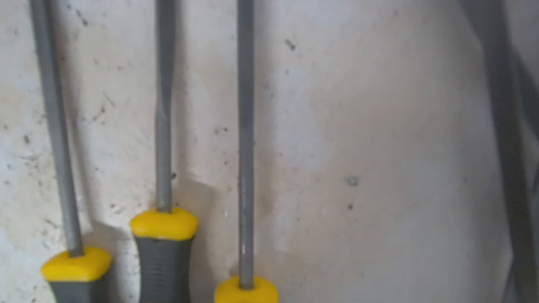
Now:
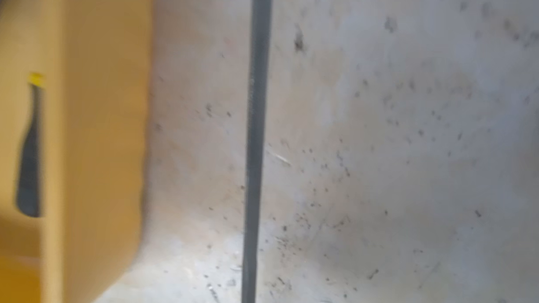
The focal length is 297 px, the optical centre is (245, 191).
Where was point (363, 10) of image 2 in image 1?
out of view
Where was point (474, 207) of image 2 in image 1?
[283, 35]
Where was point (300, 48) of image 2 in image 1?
out of view
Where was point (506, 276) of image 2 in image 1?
[351, 139]
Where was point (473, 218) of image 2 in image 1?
[286, 54]
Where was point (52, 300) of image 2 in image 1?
out of view
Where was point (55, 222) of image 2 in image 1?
out of view
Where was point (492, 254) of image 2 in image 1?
[325, 109]
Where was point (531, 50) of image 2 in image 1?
out of view
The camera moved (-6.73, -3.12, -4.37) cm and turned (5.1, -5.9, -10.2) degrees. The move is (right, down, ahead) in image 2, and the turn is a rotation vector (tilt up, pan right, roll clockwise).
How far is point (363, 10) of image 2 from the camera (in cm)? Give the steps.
In image 1: out of view, so can't triangulate
Estimated depth ≈ 11.3 cm
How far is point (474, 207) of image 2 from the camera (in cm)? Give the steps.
In image 1: (283, 35)
Lens distortion: small, but non-square pixels can throw off triangulation
Estimated depth ≈ 11.5 cm
